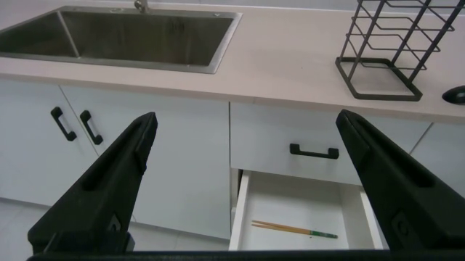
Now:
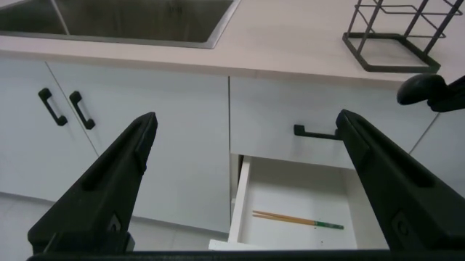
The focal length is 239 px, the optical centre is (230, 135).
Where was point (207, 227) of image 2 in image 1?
[208, 234]
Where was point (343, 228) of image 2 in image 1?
[337, 237]
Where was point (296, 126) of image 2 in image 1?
[291, 145]
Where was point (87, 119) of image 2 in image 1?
[96, 135]
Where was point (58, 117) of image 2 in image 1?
[68, 132]
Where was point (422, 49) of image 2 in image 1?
[407, 77]
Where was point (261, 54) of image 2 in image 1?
[260, 79]
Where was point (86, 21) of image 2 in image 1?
[91, 35]
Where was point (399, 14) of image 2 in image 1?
[391, 34]
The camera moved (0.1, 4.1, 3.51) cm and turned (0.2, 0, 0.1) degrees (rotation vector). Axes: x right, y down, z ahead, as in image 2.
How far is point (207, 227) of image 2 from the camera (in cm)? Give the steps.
In image 1: (208, 234)
Lens distortion: small
Without the rotation = (208, 234) rotated by (-0.2, 0, -0.1) degrees = (208, 235)
Disparity in y = 235 - 227 = 8 px, too small to triangulate
Depth ≈ 81.2 cm
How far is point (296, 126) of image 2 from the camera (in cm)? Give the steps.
In image 1: (291, 145)
Lens distortion: small
Without the rotation = (291, 145) rotated by (-0.2, 0, -0.1) degrees = (291, 146)
Disparity in y = 146 - 126 = 20 px
Pixels from centre = 146 - 135 = 11 px
Depth = (focal length * move down - pixels from centre * move ahead) / disparity = (239 * 4.1 - 11 * 3.51) / 20 = (979.9 - 38.61) / 20 = 941.29 / 20 = 47.1 cm
